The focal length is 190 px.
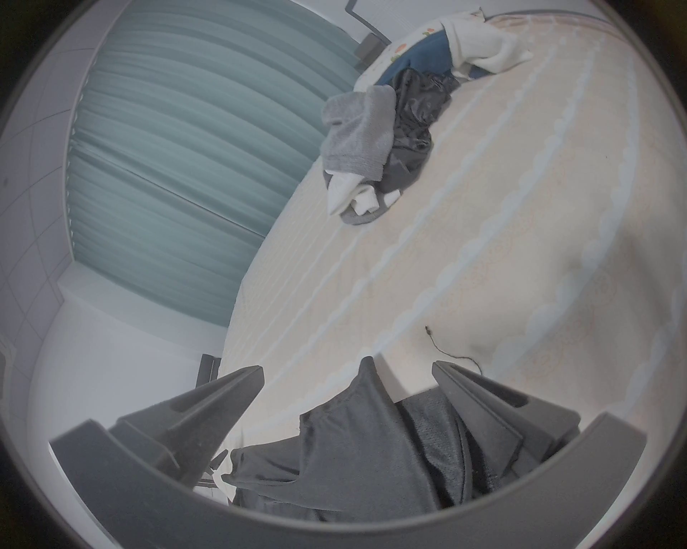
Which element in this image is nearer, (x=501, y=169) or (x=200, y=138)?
(x=501, y=169)

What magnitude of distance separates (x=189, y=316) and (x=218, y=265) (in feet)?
3.566

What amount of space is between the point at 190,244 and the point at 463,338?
2.067m

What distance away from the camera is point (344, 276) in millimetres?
269

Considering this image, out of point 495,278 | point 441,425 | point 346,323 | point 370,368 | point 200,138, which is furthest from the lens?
point 200,138

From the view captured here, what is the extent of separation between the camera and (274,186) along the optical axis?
132.8cm

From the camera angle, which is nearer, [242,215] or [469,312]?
[469,312]

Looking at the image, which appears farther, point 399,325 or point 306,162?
point 306,162

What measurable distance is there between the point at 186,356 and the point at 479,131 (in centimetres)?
288.7

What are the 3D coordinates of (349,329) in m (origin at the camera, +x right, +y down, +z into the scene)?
(0.007, 0.066, 0.218)

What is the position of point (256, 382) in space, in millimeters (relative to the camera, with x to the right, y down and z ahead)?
(-45, 56, 82)

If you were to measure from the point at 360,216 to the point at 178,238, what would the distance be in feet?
6.396

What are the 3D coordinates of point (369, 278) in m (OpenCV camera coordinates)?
(0.032, 0.004, 0.226)

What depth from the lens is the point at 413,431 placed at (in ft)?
0.333

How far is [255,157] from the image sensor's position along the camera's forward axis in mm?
1156

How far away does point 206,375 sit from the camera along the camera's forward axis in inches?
67.77

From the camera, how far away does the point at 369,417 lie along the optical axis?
0.136 m

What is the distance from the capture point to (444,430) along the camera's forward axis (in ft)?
0.289

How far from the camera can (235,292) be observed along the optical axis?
193.2 cm

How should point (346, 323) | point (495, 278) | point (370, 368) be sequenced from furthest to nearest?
point (346, 323), point (370, 368), point (495, 278)

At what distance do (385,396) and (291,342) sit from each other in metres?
0.232

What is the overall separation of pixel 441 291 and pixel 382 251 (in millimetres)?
98

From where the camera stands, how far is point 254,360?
1.531 feet
